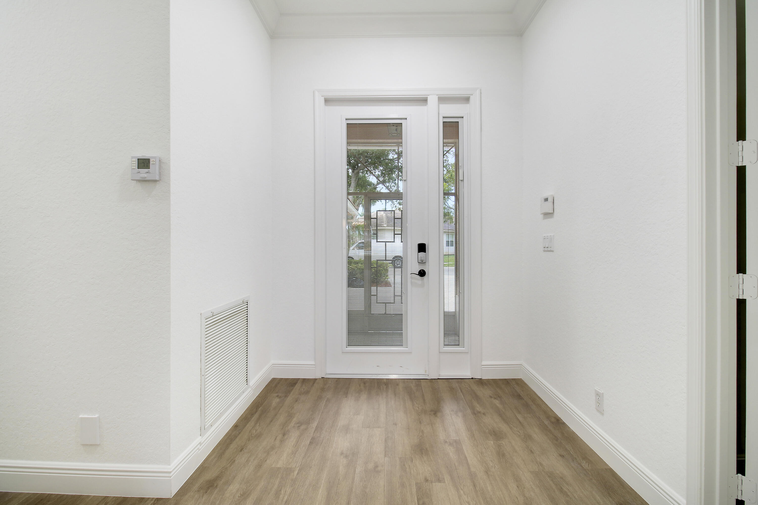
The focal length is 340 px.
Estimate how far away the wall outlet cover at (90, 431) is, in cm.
148.8
